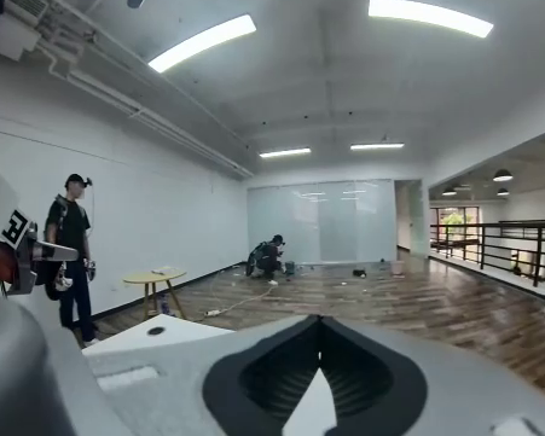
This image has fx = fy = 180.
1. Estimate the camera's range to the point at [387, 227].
About 4140 millimetres.
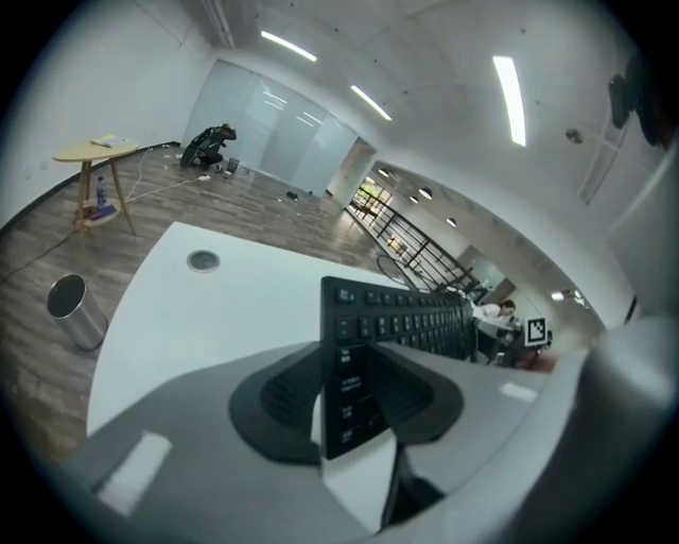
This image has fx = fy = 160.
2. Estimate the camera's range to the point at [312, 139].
About 3526 millimetres.
